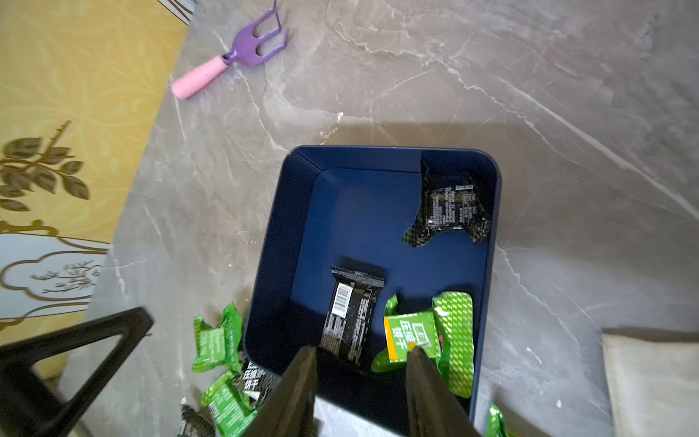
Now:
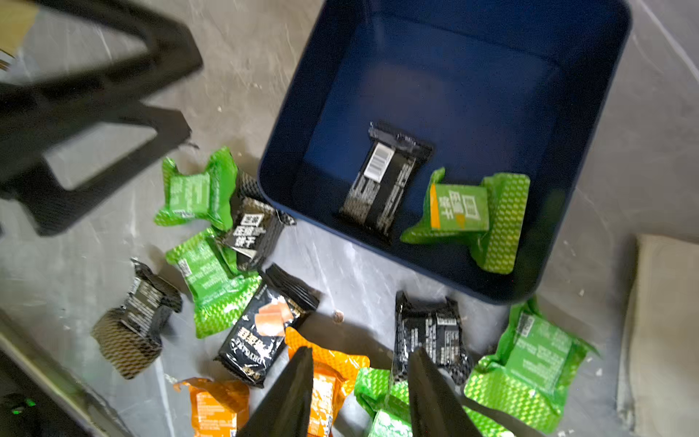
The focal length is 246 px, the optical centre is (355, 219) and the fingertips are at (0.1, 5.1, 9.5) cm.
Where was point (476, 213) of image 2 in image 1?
[427, 339]
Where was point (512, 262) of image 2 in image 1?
[470, 383]
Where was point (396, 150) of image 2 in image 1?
[354, 286]
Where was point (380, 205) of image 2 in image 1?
[349, 339]
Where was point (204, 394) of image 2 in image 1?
out of view
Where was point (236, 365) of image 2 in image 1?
out of view
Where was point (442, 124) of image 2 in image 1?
[391, 251]
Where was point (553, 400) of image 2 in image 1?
out of view
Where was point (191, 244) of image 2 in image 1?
[216, 388]
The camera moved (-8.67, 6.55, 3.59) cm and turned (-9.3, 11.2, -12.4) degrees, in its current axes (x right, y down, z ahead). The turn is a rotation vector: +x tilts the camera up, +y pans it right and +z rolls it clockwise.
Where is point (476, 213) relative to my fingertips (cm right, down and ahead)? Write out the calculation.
Same point in image 1: (427, 339)
Lens distortion: small
Without the rotation = (427, 339) rotated by (9.3, -11.2, 12.4) degrees = (354, 297)
Disparity in x = 354 − 476 = -122 px
Pixels from centre = 354 − 355 = -1 px
Depth = (focal length × move right − pixels from centre × move ahead) ÷ disparity = (246 × (-8.67) − (-1) × 3.59) ÷ (-122) = (-2132.82 − (-3.59)) ÷ (-122) = -2129.23 ÷ (-122) = 17.5 cm
Right of the camera = (x − centre x) × depth ÷ focal length = (476 − 355) × 17.5 ÷ 246 = 8.6 cm
Down from the camera = (y − centre y) × depth ÷ focal length = (213 − 219) × 17.5 ÷ 246 = -0.4 cm
Offset = (right, down, depth) − fingertips = (8.6, -0.4, 17.5) − (0.1, 5.1, 9.5) = (8.5, -5.5, 8.0) cm
Would the fingertips close on that exact spot? no
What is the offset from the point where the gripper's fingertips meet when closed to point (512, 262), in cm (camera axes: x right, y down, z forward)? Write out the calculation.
Same point in image 1: (470, 383)
Lens distortion: small
Without the rotation = (470, 383) rotated by (9.3, -11.2, 12.4) degrees = (381, 337)
Disparity in x = 381 − 512 = -131 px
Pixels from centre = 381 − 355 = 26 px
Depth = (focal length × move right − pixels from centre × move ahead) ÷ disparity = (246 × (-8.67) − 26 × 3.59) ÷ (-131) = (-2132.82 − 93.34) ÷ (-131) = -2226.16 ÷ (-131) = 17.0 cm
Right of the camera ≈ 10.8 cm
Down from the camera ≈ 2.7 cm
Offset = (right, down, depth) − fingertips = (10.8, 2.7, 17.0) − (0.1, 5.1, 9.5) = (10.7, -2.4, 7.5) cm
Would the fingertips close on that exact spot? no
